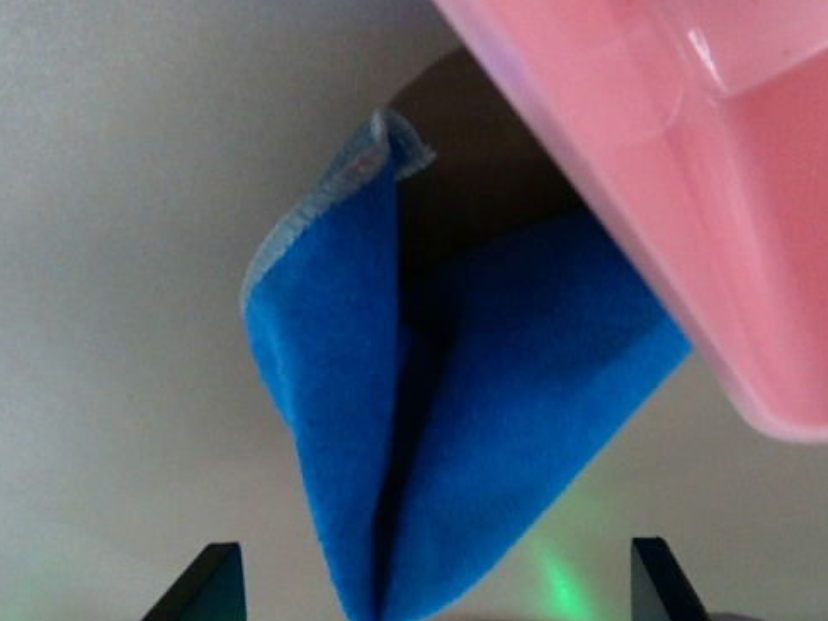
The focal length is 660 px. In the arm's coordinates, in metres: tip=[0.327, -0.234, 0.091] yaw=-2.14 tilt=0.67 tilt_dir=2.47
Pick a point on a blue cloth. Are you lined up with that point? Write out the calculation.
Blue cloth: at (442, 400)
Spot straight below the gripper: (446, 493)
Offset right in the image ≈ -0.003 m
Offset up in the image ≈ 0.011 m
Image right, in the arm's axes = (cos(yaw), sin(yaw)) = (cos(-2.14), sin(-2.14)) = (-0.539, -0.842)
Image up, in the arm's axes = (-sin(yaw), cos(yaw)) = (0.842, -0.539)
Move = offset right × image right + offset up × image up = -0.003 × (-0.539, -0.842) + 0.011 × (0.842, -0.539) = (0.011, -0.003) m
New position = tip + move = (0.327, -0.234) + (0.011, -0.003) = (0.338, -0.237) m
Distance to move = √(0.011² + (-0.003)²) = 0.011 m
Lined up (within 0.02 m)? 0.011 < 0.02, so yes
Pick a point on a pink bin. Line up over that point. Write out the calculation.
Pink bin: at (772, 84)
Spot straight below the gripper: (446, 493)
Offset right in the image ≈ 0.079 m
Offset up in the image ≈ 0.080 m
Image right, in the arm's axes = (cos(yaw), sin(yaw)) = (cos(-2.14), sin(-2.14)) = (-0.539, -0.842)
Image up, in the arm's axes = (-sin(yaw), cos(yaw)) = (0.842, -0.539)
Move = offset right × image right + offset up × image up = 0.079 × (-0.539, -0.842) + 0.080 × (0.842, -0.539) = (0.025, -0.110) m
New position = tip + move = (0.327, -0.234) + (0.025, -0.110) = (0.352, -0.344) m
Distance to move = √(0.025² + (-0.110)²) = 0.113 m
Lined up before the move (within 0.02 m)? 0.113 ≥ 0.02, so no
